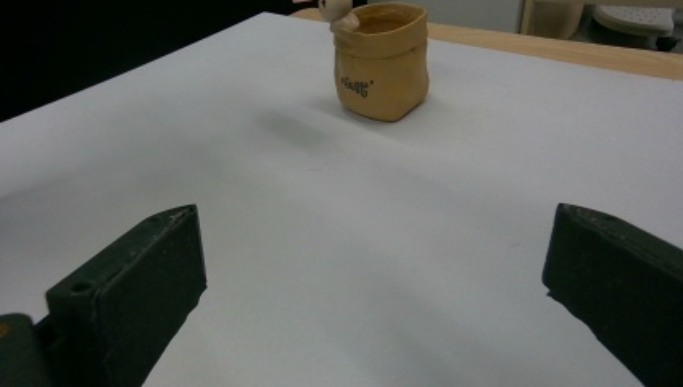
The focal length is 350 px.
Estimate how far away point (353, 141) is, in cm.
29.5
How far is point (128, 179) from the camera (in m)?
0.314
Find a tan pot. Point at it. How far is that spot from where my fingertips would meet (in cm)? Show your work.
Where the fingertips would meet: at (368, 213), depth ≈ 11.2 cm
Tan pot: at (380, 68), depth ≈ 27.2 cm
Forward = object depth − fingertip depth = 27.2 − 11.2 = 16.0 cm
Right of the fingertips ≈ 2.2 cm
Down from the fingertips ≈ -10.3 cm
Straight-line distance = √(forward² + right² + down²) = √(16.0² + 2.2² + (-10.3)²) = 19.2 cm
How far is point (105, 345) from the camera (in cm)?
5.8
